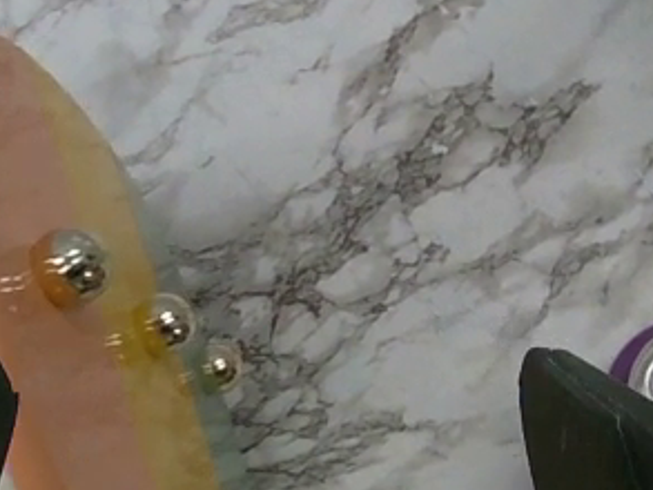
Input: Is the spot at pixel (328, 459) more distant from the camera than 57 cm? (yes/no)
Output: No
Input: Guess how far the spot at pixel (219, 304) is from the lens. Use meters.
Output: About 0.459 m.
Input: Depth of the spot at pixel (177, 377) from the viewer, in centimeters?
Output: Close to 33.7 cm.
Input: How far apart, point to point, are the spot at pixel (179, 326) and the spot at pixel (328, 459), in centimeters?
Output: approx 14.6 cm
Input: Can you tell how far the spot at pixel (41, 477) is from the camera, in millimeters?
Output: The camera is 199 mm from the spot at pixel (41, 477).
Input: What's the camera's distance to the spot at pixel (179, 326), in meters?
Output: The depth is 0.311 m.
